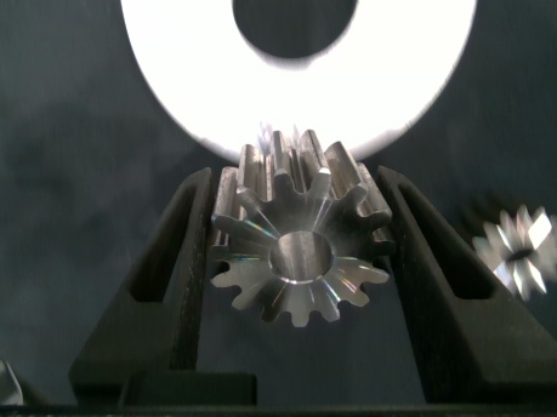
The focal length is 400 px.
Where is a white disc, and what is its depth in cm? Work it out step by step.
Pixel: (203, 96)
Opposite edges: (141, 69), (453, 69)
Size in the image = 453 - 141 = 312 px
Actual size ≈ 13.1 cm
Depth = focal length * actual size / size in the image = 400 * 13.1 / 312 = 16.8 cm
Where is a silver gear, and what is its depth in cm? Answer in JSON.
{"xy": [300, 243], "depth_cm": 10.4}
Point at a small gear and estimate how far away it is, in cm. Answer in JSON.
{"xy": [523, 250], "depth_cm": 17.4}
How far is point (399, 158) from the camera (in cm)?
18.3
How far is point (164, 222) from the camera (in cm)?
9.5
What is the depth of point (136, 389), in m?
0.060
